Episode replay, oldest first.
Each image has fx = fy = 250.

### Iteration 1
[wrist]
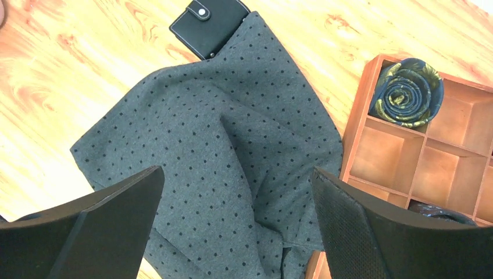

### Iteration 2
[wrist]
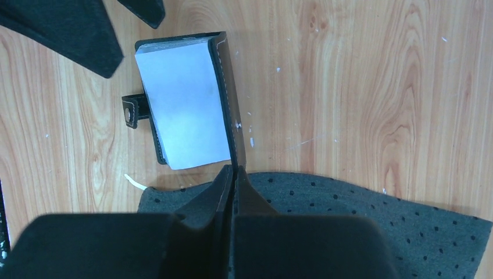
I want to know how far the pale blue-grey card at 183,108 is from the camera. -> Close to 187 mm.
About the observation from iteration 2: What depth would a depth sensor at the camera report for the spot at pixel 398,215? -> Its depth is about 248 mm.
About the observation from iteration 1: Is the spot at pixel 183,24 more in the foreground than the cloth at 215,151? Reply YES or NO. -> NO
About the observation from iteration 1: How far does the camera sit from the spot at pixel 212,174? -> Close to 306 mm.
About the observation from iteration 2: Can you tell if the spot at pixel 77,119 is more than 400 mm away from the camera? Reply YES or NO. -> NO
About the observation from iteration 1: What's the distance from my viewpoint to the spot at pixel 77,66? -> Its depth is about 394 mm.
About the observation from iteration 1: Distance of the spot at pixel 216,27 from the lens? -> I'd say 375 mm.
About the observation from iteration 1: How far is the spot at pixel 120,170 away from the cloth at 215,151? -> My estimate is 158 mm.
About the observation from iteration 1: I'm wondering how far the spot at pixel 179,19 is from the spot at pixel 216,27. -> Around 58 mm.
